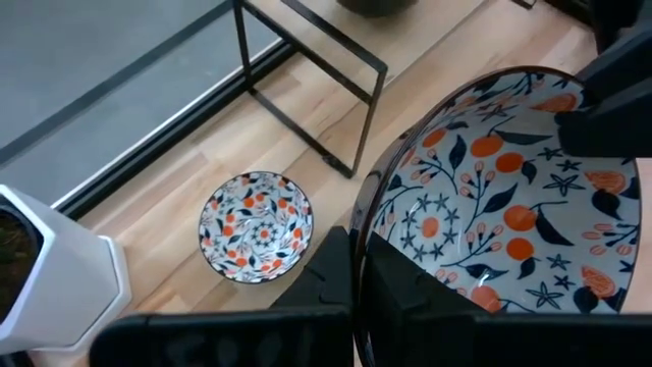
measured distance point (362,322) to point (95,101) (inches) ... 80.2
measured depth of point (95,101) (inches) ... 65.6
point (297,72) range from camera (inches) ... 19.4
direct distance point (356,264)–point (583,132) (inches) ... 3.8
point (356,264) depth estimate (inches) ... 3.4
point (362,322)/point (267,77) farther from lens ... point (267,77)
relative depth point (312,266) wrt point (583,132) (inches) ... -1.6
